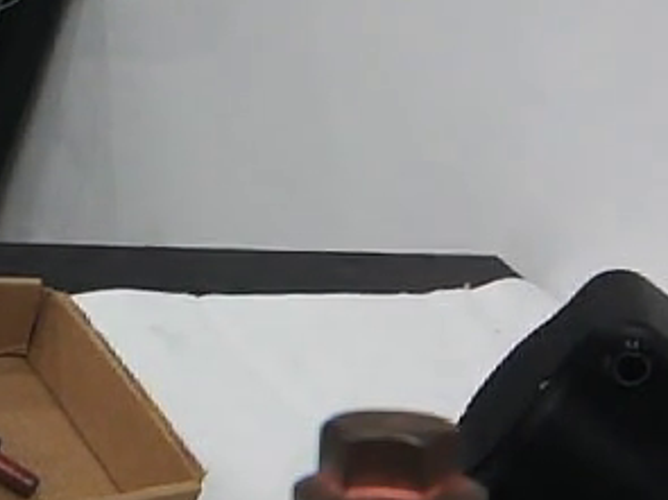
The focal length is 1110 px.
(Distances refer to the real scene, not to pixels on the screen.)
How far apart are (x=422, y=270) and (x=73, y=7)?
78.6 cm

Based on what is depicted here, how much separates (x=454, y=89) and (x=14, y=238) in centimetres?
81.5

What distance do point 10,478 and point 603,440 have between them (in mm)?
298

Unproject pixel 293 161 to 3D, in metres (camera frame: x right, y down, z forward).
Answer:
(-0.042, -0.092, 1.173)

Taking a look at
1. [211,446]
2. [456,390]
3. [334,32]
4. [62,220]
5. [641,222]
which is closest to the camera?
[211,446]

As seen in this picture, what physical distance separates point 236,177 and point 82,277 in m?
0.594

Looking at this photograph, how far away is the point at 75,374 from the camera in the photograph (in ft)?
1.736

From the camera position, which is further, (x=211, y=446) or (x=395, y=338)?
(x=395, y=338)

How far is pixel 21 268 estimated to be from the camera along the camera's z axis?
25.00 inches

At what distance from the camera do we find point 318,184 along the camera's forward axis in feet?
3.769

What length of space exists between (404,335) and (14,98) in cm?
93.3

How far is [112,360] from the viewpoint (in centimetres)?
51.7

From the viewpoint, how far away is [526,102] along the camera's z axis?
3.126 ft

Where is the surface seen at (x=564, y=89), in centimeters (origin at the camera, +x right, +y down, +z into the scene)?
(19.1, -13.2, 92.3)

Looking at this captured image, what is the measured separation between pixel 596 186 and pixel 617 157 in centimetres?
3.0

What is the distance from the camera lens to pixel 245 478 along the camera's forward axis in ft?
1.791

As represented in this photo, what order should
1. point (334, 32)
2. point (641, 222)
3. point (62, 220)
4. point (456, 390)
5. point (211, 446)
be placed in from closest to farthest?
point (211, 446) < point (456, 390) < point (641, 222) < point (334, 32) < point (62, 220)

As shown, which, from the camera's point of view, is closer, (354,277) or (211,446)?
(211,446)

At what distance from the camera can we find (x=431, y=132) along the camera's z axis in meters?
1.033

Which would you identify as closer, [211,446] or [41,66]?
[211,446]

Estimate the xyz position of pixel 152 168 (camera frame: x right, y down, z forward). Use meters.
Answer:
(-0.217, -0.098, 1.356)

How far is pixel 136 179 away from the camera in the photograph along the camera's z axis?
54.27 inches

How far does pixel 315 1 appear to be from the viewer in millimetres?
1143
